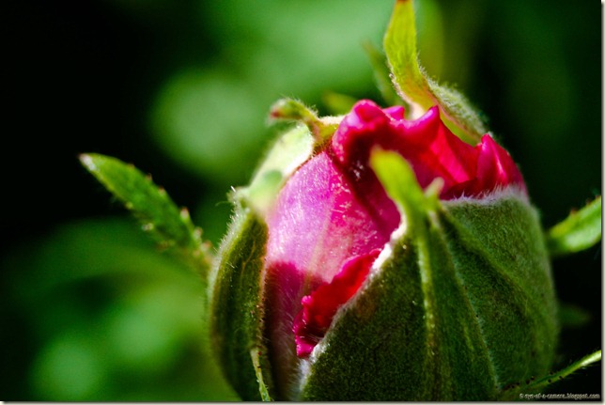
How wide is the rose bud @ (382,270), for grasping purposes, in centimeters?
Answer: approx. 1.6 cm
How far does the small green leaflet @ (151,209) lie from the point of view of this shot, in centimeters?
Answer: approx. 6.8 cm
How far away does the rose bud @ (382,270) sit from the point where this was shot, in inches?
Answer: approx. 2.0 in
